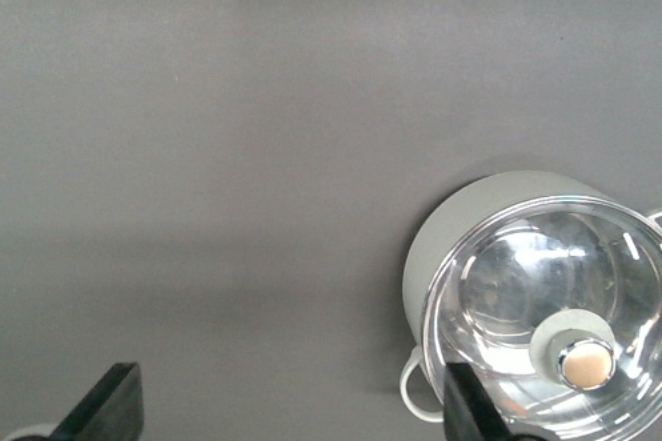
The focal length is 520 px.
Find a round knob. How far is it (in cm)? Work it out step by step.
Pixel: (586, 365)
Edges: (566, 381), (607, 349)
Apparent span = √((607 − 566)² + (381 − 349)²) = 52 px
Actual span ≈ 4.0 cm
Depth = focal length × actual span / apparent span = 520 × 4.0 / 52 = 40.0 cm
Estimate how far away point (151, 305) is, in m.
0.598
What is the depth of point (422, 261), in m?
0.504
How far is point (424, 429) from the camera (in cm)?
62.0
